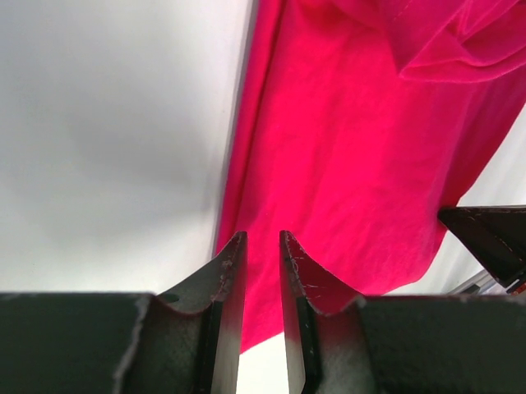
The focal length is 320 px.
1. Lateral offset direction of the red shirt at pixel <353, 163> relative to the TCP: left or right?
Right
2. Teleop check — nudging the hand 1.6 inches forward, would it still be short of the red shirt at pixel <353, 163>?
Yes
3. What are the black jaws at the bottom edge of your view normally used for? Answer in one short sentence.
They are used for gripping and holding objects.
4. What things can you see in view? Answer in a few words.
Red cloth, white surface, black gripper parts
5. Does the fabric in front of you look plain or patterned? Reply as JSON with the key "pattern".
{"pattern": "plain"}
